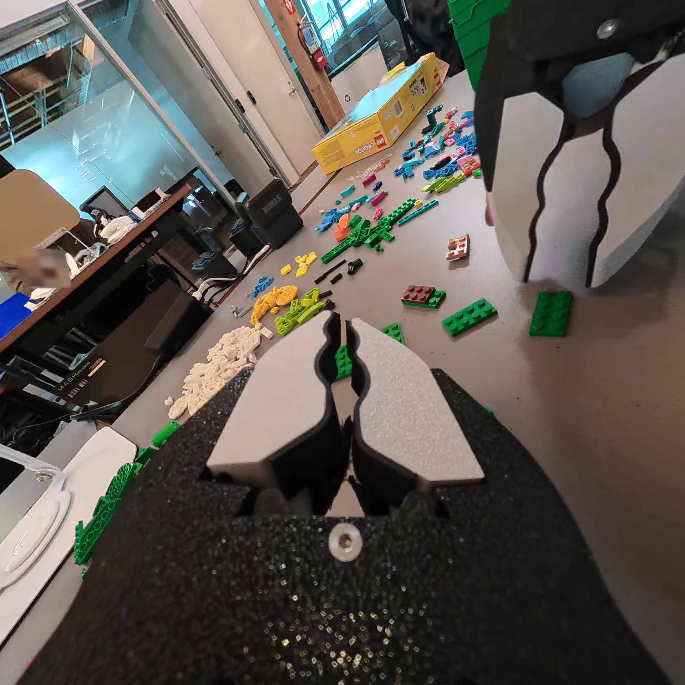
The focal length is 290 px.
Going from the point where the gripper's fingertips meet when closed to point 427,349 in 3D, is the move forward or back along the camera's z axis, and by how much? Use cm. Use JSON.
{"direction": "forward", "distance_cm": 5.6}

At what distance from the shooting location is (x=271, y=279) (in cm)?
43.1

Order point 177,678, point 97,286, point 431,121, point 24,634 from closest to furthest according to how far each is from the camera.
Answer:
point 177,678 → point 24,634 → point 431,121 → point 97,286

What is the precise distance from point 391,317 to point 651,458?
165 millimetres

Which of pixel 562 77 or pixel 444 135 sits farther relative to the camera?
pixel 444 135

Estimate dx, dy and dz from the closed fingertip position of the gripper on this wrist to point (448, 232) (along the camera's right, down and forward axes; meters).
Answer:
(0.101, -0.094, 0.130)

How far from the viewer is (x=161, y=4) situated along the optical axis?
3.196 meters

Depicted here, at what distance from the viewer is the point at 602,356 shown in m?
0.140

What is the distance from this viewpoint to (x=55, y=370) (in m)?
1.479

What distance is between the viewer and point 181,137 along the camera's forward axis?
10.897 ft

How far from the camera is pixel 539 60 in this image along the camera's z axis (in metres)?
0.127

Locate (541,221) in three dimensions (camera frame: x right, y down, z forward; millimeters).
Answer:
(153, -93, 220)

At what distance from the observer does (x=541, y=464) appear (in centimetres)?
12.6

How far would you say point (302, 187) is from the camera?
28.66 inches

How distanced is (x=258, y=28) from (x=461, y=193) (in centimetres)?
555.5

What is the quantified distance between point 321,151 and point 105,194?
2.282m

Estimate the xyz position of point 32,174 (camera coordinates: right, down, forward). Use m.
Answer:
(-1.228, -0.666, 1.137)

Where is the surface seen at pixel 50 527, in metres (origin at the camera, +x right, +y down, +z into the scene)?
(-0.298, 0.189, 0.293)

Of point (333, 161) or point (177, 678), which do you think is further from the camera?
point (333, 161)

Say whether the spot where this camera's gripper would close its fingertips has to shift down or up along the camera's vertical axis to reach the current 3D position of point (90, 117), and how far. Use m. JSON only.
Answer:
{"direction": "up", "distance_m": 2.286}

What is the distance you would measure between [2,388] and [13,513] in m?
1.220

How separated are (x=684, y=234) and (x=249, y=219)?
545 millimetres

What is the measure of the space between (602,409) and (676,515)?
0.136ft

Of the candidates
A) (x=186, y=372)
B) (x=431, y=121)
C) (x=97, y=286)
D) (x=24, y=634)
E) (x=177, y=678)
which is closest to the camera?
(x=177, y=678)

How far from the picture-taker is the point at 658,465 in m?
0.108

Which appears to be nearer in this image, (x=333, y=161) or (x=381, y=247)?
(x=381, y=247)

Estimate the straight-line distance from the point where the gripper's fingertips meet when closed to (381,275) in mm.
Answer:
160
